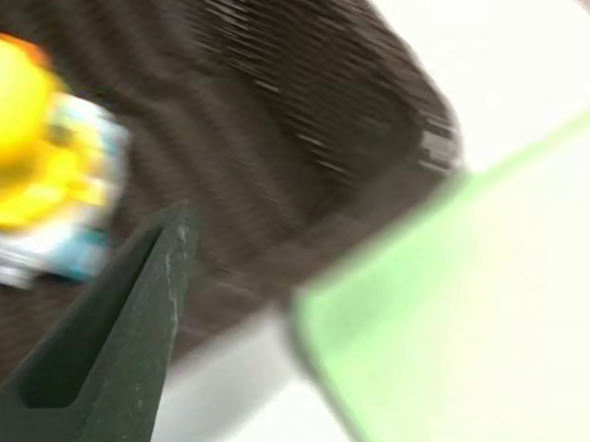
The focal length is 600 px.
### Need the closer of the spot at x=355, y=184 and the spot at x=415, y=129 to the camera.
spot at x=415, y=129

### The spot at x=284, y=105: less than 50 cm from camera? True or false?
True.

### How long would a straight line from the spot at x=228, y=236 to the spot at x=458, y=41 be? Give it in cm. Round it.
19

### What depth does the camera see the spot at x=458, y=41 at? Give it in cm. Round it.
37

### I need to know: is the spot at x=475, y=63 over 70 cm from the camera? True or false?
False.

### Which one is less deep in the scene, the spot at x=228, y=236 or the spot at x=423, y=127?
spot at x=423, y=127

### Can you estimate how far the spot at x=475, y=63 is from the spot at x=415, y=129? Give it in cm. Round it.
15

